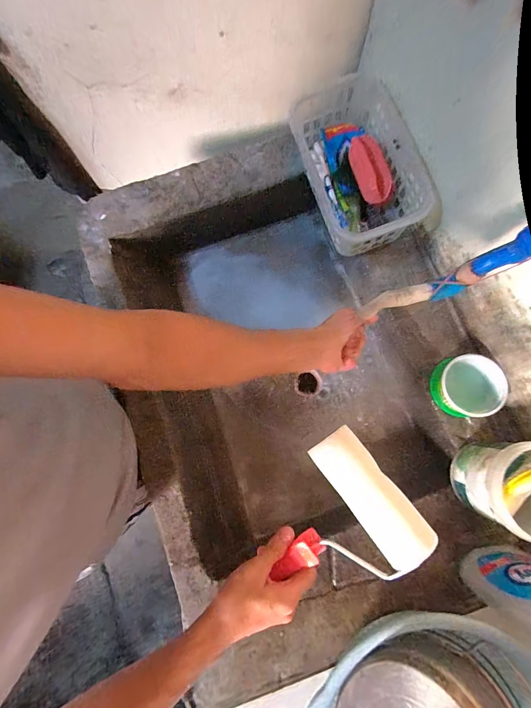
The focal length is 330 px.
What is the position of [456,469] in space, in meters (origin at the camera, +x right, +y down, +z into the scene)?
(0.293, 0.177, 0.514)

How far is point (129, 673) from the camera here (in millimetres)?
326

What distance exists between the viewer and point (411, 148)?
0.537 m

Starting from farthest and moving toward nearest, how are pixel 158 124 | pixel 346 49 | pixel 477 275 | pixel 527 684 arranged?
pixel 158 124
pixel 346 49
pixel 527 684
pixel 477 275

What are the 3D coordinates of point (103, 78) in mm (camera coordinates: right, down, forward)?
(-339, -579, 703)

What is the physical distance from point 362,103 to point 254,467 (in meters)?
0.714

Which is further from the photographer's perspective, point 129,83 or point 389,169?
point 129,83

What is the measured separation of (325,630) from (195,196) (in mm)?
762

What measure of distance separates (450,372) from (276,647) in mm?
492

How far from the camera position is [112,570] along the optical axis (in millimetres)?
1239

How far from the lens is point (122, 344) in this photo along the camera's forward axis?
27.1 centimetres

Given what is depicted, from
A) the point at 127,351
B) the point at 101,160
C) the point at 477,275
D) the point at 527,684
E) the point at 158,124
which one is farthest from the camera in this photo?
the point at 101,160

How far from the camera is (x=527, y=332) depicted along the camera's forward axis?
451mm

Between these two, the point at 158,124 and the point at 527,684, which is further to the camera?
the point at 158,124

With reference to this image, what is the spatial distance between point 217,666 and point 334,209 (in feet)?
2.518

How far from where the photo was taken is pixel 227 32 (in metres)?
0.589

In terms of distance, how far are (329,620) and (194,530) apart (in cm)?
24.1

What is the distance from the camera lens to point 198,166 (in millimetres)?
654

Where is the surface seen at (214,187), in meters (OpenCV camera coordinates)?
(-0.099, -0.323, 0.650)

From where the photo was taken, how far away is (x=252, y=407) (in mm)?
690

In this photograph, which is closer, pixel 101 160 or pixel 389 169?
pixel 389 169

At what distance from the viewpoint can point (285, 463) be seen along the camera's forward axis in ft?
2.209

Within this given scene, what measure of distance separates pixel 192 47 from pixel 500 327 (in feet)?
2.386
